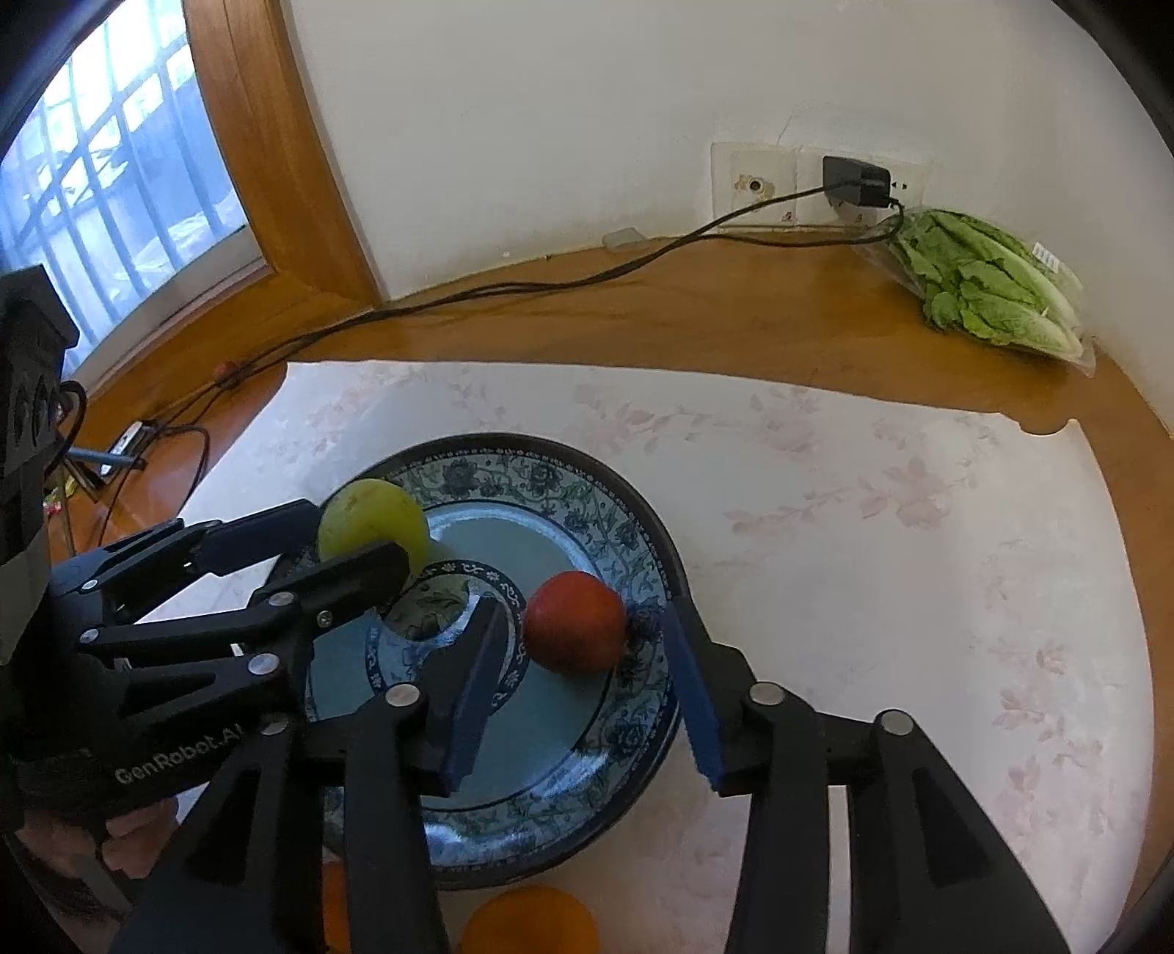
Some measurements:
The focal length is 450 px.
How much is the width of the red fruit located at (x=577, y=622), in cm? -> 3.1 cm.
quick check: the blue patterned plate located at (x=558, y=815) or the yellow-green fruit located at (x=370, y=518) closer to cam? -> The blue patterned plate.
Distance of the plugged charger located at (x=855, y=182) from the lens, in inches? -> 10.7 in.
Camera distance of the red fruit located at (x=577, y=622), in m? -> 0.124 m.
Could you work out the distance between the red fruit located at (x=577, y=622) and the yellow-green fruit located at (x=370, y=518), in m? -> 0.080 m.
